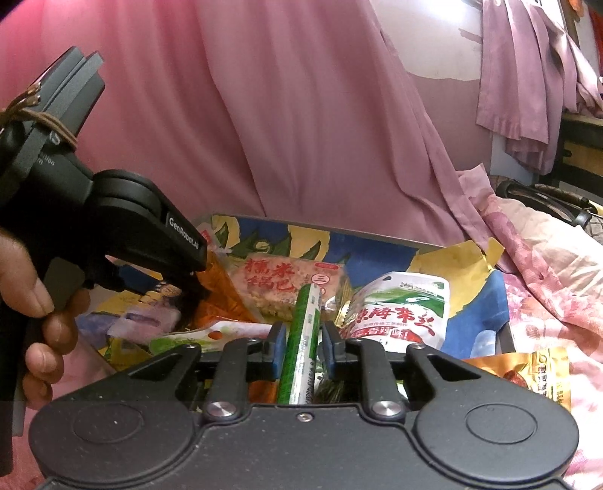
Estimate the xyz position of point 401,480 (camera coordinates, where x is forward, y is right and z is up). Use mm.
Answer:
(36, 17, -38)

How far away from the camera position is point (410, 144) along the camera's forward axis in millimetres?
356

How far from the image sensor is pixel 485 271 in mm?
223

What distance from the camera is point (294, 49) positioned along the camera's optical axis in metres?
0.351

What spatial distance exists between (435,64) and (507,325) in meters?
0.537

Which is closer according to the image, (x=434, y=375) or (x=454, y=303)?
(x=434, y=375)

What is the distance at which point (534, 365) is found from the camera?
0.355ft

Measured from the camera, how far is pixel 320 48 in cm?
35.1

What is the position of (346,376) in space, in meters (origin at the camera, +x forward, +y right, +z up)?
(0.095, 0.015, -0.042)

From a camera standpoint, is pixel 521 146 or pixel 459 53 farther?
pixel 521 146

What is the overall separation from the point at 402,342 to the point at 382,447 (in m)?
0.102

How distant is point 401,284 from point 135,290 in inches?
8.05

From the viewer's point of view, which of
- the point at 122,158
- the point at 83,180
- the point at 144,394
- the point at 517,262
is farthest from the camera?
the point at 122,158

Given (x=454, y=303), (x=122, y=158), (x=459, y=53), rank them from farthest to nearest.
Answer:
1. (x=459, y=53)
2. (x=122, y=158)
3. (x=454, y=303)

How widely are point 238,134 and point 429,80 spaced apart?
0.397 m

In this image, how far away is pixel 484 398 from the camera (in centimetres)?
5.3

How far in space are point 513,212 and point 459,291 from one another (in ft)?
0.640

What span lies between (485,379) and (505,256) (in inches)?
11.48

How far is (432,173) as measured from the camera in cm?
37.3

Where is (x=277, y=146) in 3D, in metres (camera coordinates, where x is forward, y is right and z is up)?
(0.394, -0.041, 0.170)

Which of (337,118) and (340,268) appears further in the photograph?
(337,118)

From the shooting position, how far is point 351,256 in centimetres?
30.3

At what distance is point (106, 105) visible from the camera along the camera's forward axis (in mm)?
287
